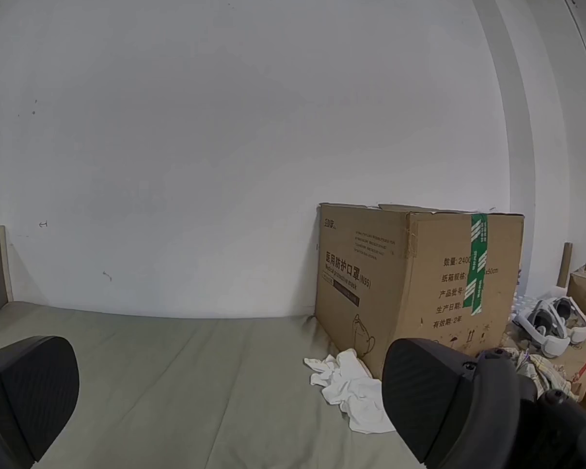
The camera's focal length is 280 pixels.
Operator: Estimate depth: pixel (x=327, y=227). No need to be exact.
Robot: It's about 111cm away.
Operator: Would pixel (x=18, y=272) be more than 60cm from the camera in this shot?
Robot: yes
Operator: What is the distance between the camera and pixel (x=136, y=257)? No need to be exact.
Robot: Approximately 102cm.
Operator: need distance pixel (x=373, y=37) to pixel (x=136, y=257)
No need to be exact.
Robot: That's roughly 157cm.
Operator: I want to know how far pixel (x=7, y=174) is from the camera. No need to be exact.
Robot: Roughly 79cm from the viewpoint.
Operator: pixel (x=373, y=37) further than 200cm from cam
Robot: no
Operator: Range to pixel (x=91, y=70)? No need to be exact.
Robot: About 84cm from the camera.
